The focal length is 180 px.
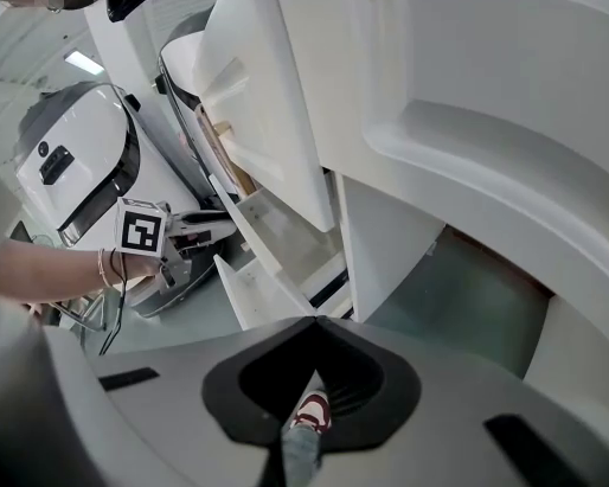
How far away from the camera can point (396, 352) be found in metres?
0.065

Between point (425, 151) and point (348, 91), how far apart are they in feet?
0.149

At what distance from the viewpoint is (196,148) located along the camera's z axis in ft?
2.683

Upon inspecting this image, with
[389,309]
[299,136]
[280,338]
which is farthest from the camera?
[389,309]

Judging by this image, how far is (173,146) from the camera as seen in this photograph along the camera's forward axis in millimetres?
999

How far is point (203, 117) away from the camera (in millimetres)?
355

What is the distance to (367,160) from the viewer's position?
8.7cm

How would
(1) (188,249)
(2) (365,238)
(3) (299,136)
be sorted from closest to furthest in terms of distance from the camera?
(3) (299,136), (2) (365,238), (1) (188,249)

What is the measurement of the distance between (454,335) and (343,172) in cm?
71.4

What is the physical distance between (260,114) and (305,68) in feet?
0.245

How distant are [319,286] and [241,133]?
0.843 feet

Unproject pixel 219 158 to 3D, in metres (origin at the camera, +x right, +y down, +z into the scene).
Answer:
(-0.262, -0.258, 0.489)

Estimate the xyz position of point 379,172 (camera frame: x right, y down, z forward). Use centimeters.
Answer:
(3.9, -3.7, 8.5)

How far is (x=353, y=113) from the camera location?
0.074 m

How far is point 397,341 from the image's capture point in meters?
0.073

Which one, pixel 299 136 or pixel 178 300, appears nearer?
pixel 299 136

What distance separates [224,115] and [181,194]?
734mm

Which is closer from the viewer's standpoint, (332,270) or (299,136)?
(299,136)

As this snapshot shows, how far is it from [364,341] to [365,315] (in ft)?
1.703

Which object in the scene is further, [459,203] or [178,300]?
[178,300]

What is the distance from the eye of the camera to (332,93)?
0.074m

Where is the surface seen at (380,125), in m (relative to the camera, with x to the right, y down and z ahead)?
(0.034, -0.054, 0.067)

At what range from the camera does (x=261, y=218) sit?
1.413 feet
